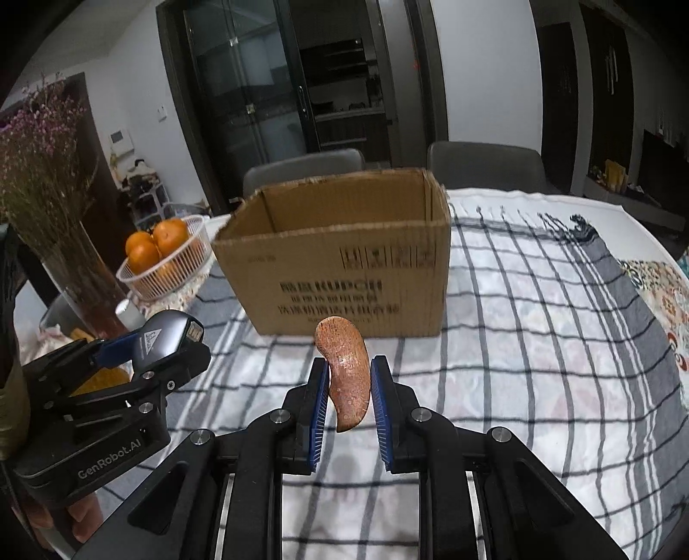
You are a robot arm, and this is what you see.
estimated 3D distance, pixel (440, 137) to pixel (486, 289) (m) ... 1.21
true distance pixel (390, 307) to pixel (289, 143) (m) ... 1.53
more distant: pixel (486, 289) or pixel (440, 137) ... pixel (440, 137)
camera depth of pixel (312, 148) (m) ... 1.38
more distant of pixel (390, 307) / pixel (459, 262) ... pixel (459, 262)
pixel (459, 262) distance from pixel (312, 148) (m) ... 1.35
lens-to-pixel (289, 143) distance (m) ... 1.40
